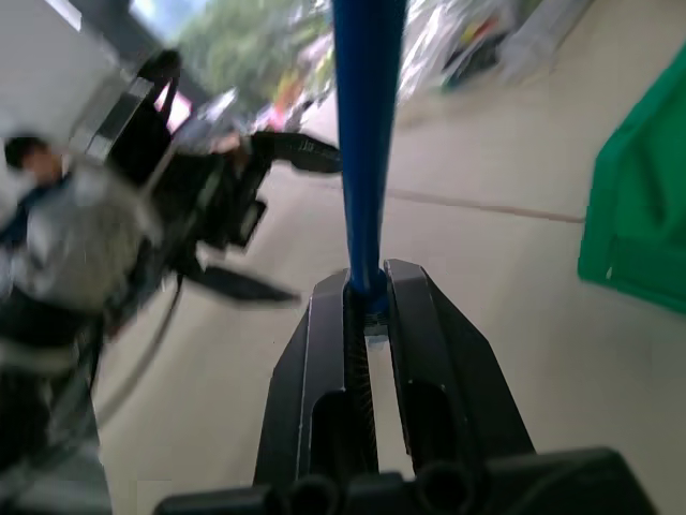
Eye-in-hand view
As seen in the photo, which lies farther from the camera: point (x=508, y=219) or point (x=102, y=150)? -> point (x=508, y=219)
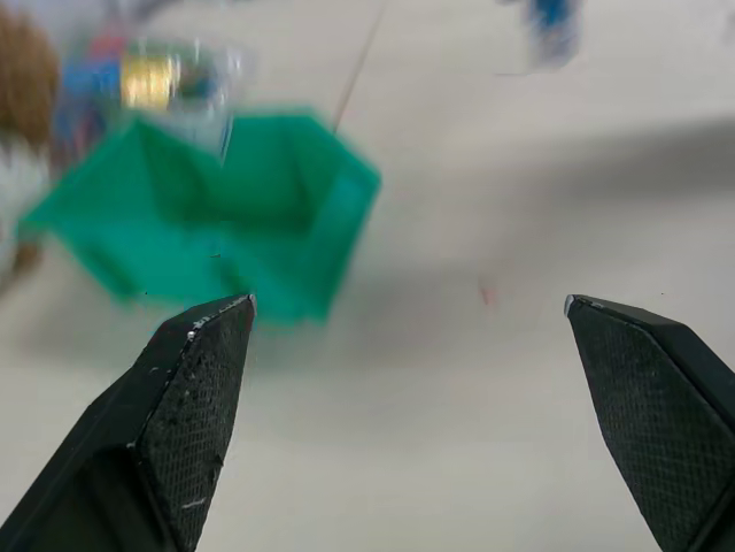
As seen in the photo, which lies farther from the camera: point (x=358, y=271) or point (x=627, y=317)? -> point (x=358, y=271)
